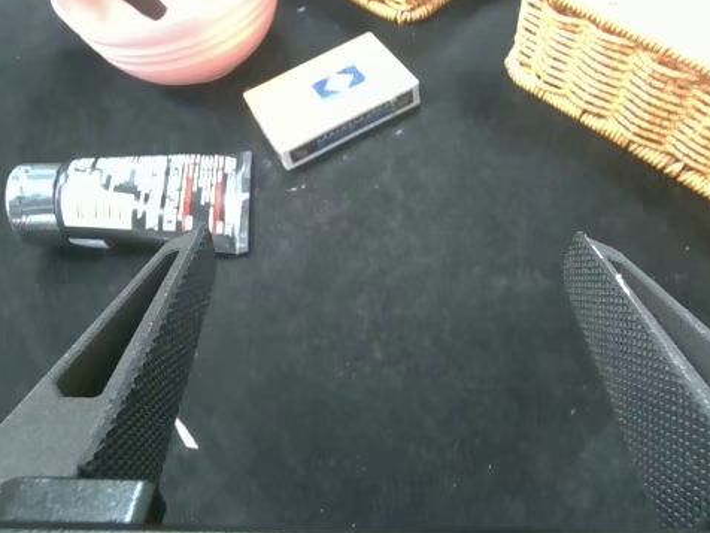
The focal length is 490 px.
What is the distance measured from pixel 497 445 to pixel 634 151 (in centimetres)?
18.0

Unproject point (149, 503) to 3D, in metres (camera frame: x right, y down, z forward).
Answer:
(-0.027, 0.031, 0.062)

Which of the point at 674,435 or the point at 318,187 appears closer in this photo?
the point at 674,435

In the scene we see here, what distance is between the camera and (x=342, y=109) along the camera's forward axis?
29.5 centimetres

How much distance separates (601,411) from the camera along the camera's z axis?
0.208 meters

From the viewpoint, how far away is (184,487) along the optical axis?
0.218 m

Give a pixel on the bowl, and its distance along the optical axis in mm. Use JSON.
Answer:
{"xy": [178, 35], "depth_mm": 278}

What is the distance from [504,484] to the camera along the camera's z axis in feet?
0.657

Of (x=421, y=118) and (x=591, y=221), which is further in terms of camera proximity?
(x=421, y=118)

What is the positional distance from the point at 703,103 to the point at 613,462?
0.547 feet

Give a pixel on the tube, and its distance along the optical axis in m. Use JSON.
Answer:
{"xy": [126, 199], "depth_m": 0.267}

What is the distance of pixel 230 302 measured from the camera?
26.0cm

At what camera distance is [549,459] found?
20.2 centimetres

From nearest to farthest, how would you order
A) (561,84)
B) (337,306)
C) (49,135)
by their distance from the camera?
(337,306) < (561,84) < (49,135)

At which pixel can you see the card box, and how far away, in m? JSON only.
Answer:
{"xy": [333, 97], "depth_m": 0.300}

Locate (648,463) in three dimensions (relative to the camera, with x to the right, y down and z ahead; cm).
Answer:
(5.4, 3.6, 8.8)

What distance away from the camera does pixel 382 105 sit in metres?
0.296

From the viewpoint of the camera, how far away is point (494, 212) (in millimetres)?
264

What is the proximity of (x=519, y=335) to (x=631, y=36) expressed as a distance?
15.0 cm

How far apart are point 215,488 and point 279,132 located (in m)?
0.198
